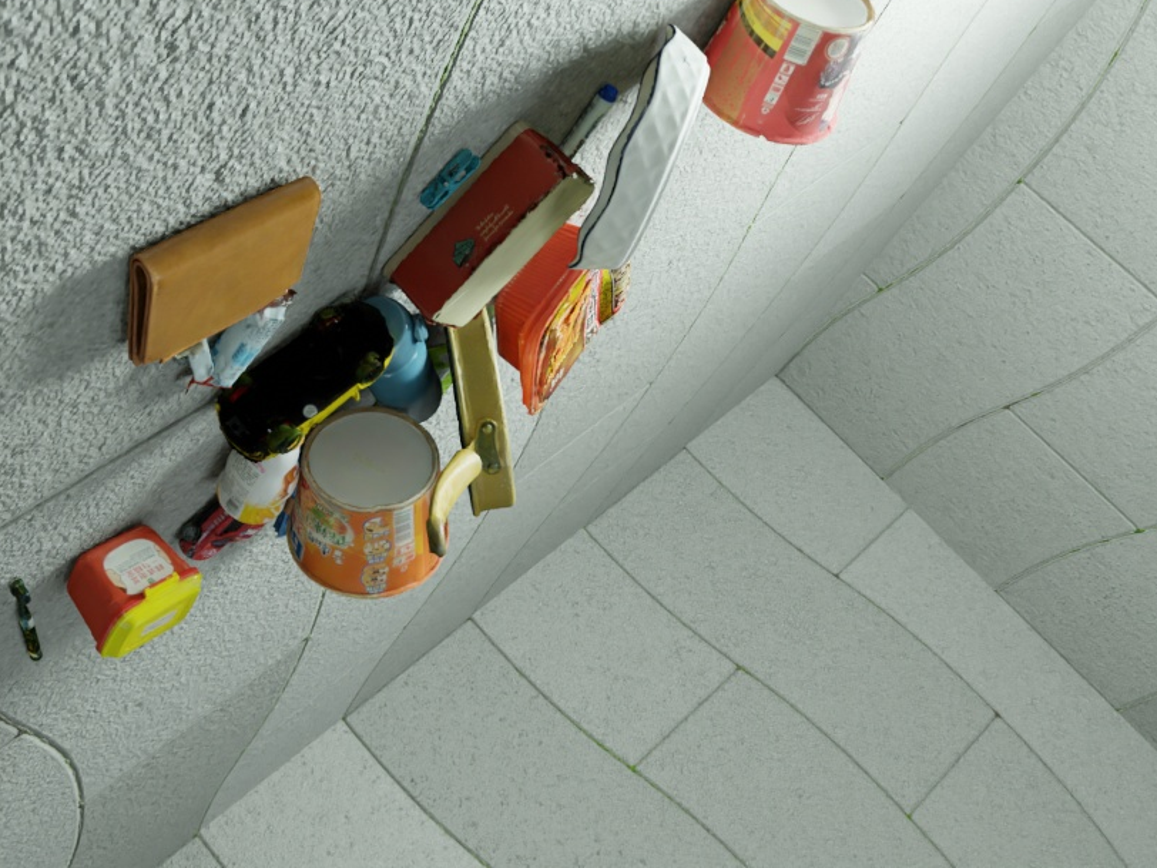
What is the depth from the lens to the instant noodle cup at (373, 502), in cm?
116.6
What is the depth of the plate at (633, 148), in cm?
104.5
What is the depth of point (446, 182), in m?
0.97
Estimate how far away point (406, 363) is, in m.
1.10
